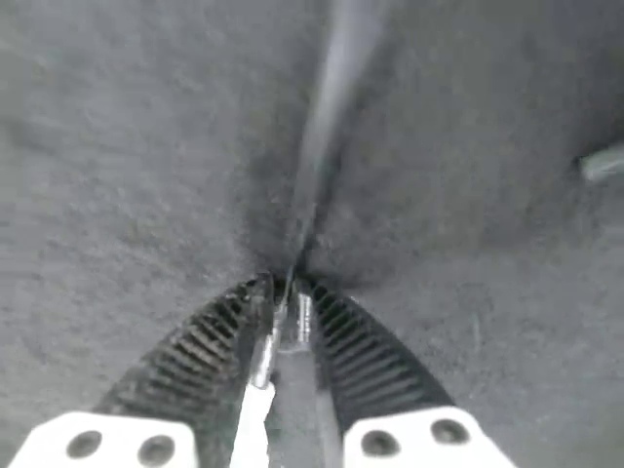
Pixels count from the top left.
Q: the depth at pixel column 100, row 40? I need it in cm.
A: 8.4 centimeters.
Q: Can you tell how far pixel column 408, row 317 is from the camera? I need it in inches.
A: 4.9 inches.
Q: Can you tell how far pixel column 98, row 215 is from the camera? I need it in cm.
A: 10.6 centimeters.
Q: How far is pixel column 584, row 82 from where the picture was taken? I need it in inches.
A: 3.4 inches.
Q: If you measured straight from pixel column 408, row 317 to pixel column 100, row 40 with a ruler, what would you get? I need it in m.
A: 0.099 meters.
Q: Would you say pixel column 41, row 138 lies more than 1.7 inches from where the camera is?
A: Yes.
